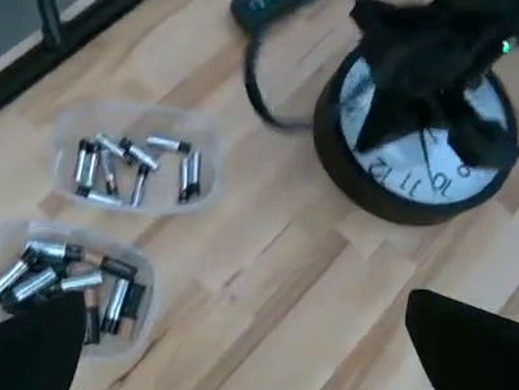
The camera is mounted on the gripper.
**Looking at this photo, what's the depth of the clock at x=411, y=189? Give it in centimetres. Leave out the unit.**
41.5

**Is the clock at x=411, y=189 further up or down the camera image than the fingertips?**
up

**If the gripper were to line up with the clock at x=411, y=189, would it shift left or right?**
right

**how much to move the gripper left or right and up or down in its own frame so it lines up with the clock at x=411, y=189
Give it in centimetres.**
right: 18.4, then down: 3.9

